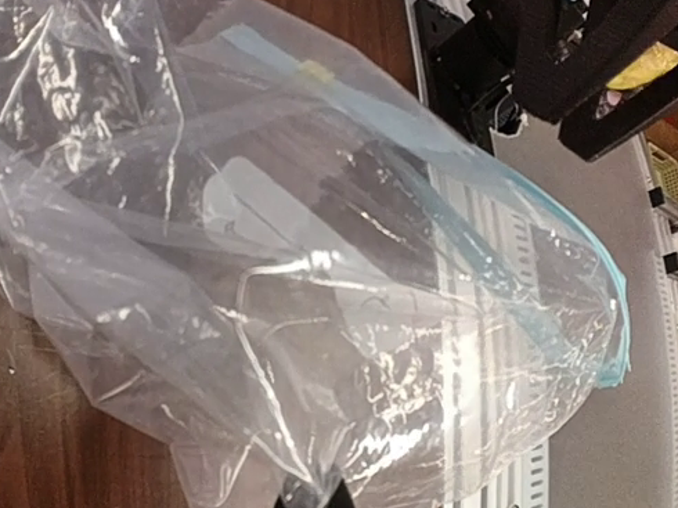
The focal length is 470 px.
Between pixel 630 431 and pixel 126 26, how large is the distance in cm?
62.3

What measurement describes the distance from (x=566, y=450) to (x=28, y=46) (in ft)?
1.726

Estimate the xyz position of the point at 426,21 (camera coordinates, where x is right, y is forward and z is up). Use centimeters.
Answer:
(9.4, 43.7, 24.0)

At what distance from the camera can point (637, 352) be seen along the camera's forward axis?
49.2cm

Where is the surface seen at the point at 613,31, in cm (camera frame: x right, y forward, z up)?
(6.9, 9.3, 5.4)

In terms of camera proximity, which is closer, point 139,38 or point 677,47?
point 677,47

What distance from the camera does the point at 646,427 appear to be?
470mm

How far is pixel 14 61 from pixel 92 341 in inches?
6.57

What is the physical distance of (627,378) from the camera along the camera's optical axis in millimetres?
467

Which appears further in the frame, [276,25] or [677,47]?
[276,25]

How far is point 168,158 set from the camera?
227 mm

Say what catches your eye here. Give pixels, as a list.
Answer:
- zip-top bag (271,244)

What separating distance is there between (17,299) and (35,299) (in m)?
0.017

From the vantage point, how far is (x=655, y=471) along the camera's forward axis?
464 mm

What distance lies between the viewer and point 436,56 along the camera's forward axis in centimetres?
41.3

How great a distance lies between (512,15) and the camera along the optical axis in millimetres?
318

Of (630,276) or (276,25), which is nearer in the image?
(276,25)

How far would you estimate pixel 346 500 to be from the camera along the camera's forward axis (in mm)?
76
